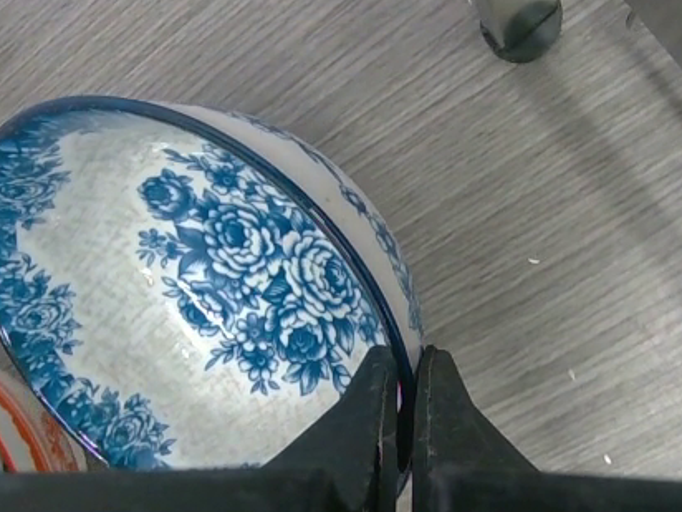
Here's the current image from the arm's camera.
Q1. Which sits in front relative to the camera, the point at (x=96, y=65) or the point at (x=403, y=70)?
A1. I'd say the point at (x=403, y=70).

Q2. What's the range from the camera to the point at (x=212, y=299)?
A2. About 0.180 metres.

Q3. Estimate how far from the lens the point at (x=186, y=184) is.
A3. I'd estimate 0.162 metres.

